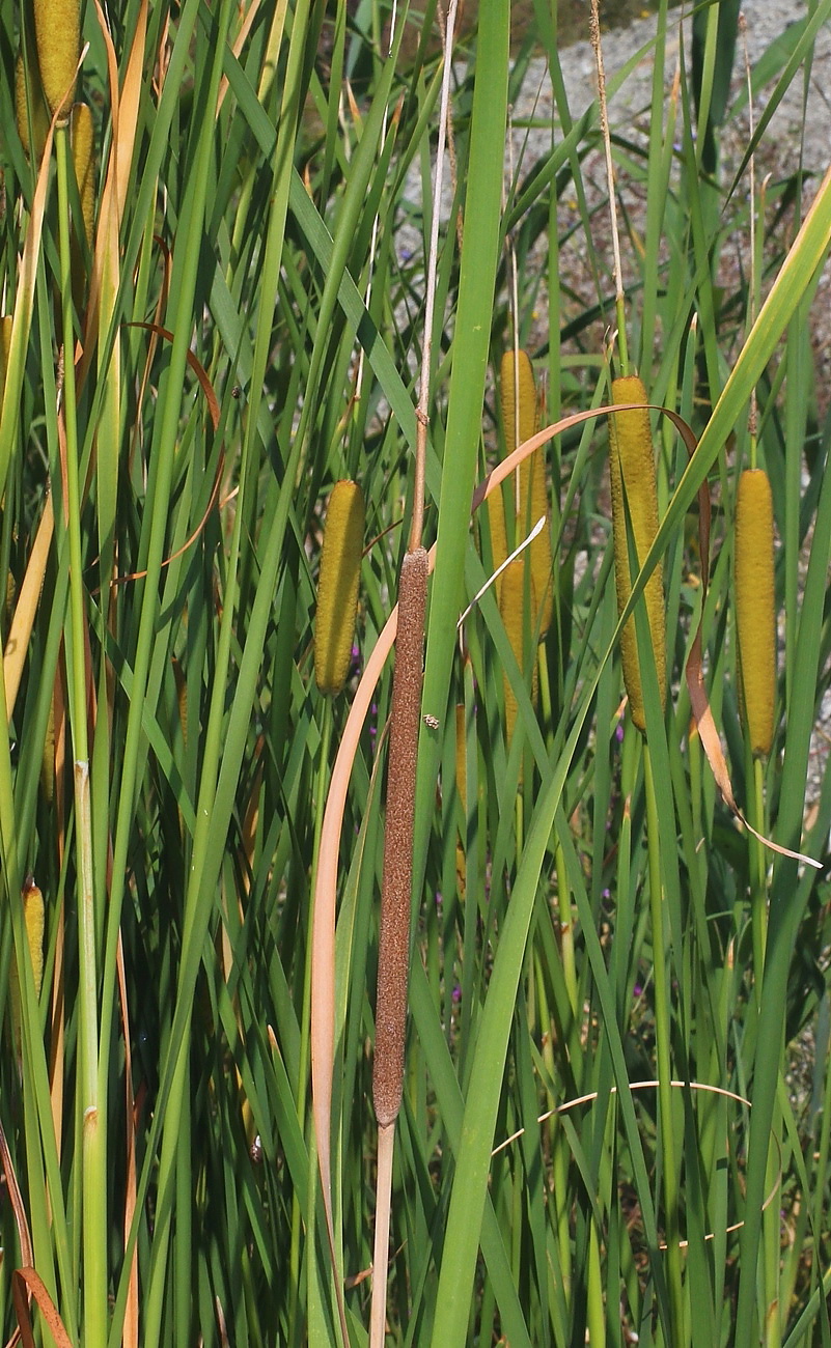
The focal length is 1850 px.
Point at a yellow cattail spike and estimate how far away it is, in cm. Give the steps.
Location: (643, 531)
Opposite edges: (628, 377), (643, 731)
Apparent size = sqrt((643 - 628)^2 + (731 - 377)^2) = 354 px
Physical size ≈ 16.2 cm
Depth = focal length * physical size / apparent size = 1850 * 16.2 / 354 = 84.7 cm
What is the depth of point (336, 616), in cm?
87.0
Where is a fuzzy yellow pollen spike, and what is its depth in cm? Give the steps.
Location: (339, 587)
Opposite edges: (328, 692), (347, 481)
Apparent size = sqrt((347 - 328)^2 + (692 - 481)^2) = 212 px
Physical size ≈ 9.9 cm
Depth = focal length * physical size / apparent size = 1850 * 9.9 / 212 = 86.4 cm
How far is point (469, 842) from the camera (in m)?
1.03
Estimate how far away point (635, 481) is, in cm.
85.0
